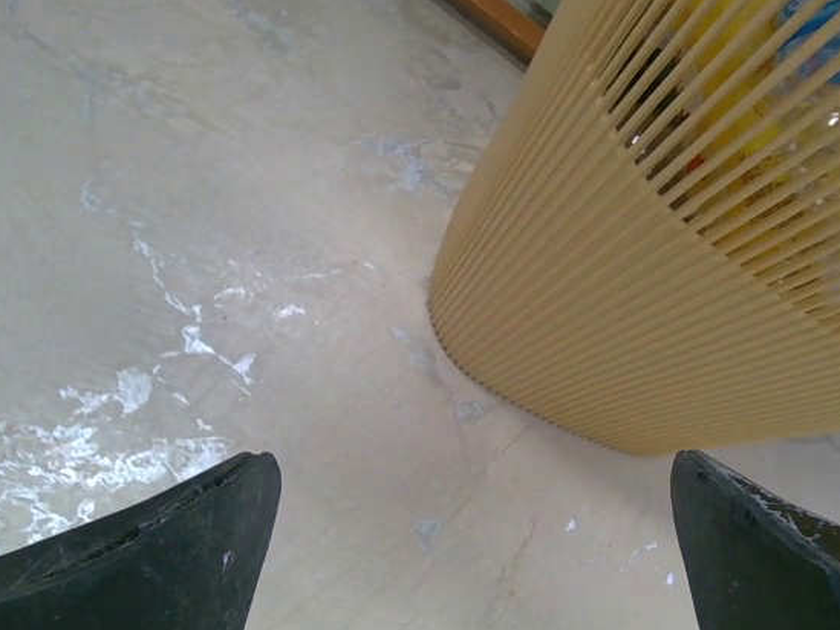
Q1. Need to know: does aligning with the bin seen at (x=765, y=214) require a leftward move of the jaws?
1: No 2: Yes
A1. 1: No

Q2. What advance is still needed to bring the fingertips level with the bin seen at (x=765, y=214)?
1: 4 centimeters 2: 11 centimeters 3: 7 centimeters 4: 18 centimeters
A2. 3: 7 centimeters

